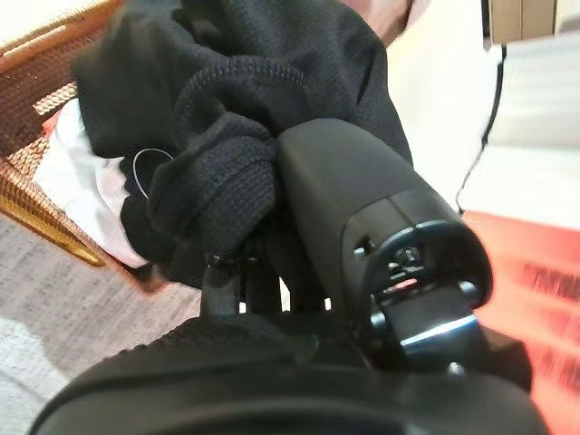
I want to know how far pixel [35, 160] is from the camera. Reply in plain English.

It's about 417 mm away.

I want to know how far pixel [41, 149] is from the camera. Reply in plain English.

It's about 418 mm away.

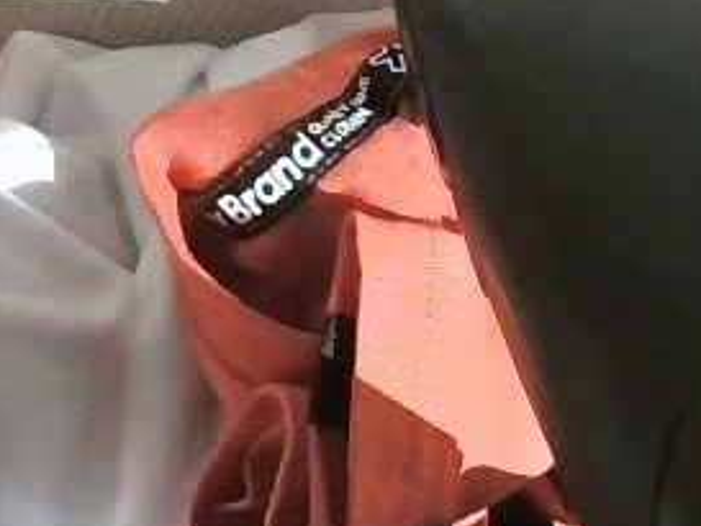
I want to know how far pixel [329, 142] is from the camera. Reply in plain English.

It's about 116 mm away.

I want to know how far pixel [424, 283] is from the camera. Reply in plain English.

It's about 112 mm away.

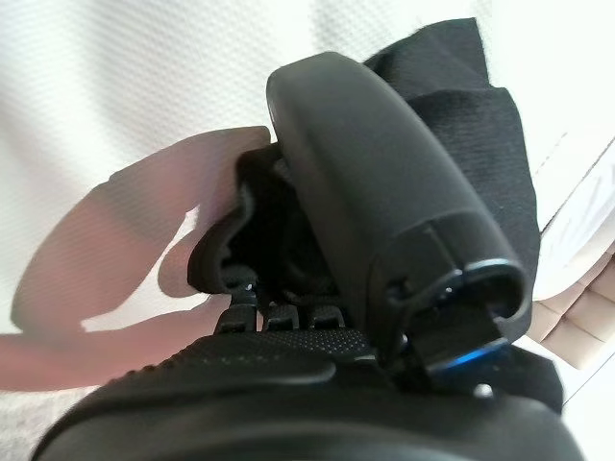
I want to know how far pixel [439, 49] is from the camera. Reply in plain English.

It's about 133 mm away.

